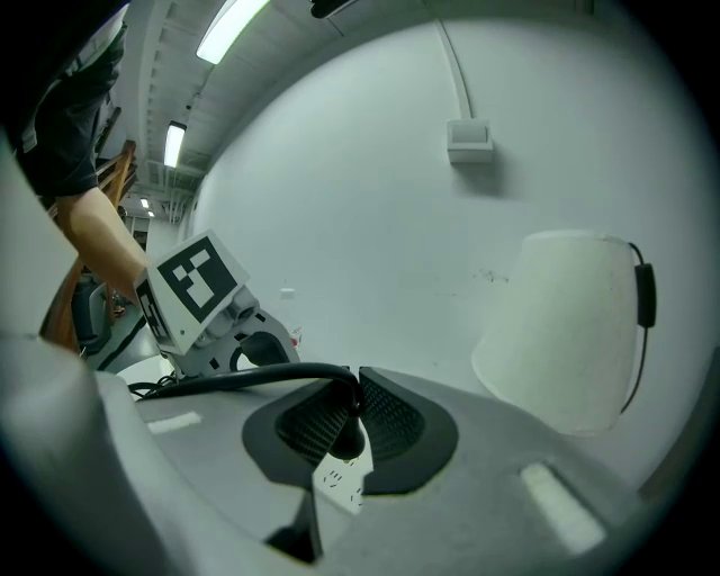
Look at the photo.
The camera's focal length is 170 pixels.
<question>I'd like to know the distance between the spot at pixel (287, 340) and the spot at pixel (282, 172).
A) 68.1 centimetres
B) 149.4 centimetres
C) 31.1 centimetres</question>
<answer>A</answer>
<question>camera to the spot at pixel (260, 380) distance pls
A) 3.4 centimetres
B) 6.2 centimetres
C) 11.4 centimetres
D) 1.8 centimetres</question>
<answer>B</answer>
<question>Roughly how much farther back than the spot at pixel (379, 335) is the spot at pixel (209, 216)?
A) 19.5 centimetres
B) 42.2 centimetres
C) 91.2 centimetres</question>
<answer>C</answer>
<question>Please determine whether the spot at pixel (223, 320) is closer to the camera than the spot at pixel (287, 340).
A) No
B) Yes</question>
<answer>B</answer>
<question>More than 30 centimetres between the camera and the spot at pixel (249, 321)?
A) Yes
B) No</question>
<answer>B</answer>
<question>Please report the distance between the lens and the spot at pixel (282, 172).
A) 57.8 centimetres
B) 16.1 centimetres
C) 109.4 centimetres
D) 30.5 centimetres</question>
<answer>A</answer>
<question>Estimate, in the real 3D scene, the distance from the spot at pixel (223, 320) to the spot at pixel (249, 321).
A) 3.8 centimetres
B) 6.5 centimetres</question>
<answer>A</answer>
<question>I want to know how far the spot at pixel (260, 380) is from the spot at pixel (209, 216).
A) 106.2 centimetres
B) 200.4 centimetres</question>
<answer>B</answer>
